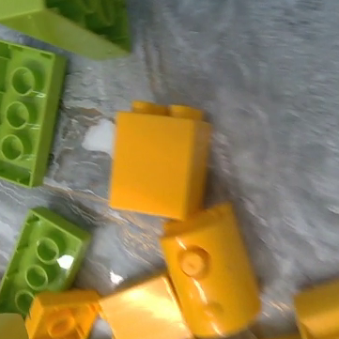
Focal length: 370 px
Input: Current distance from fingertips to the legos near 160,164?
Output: 67 mm
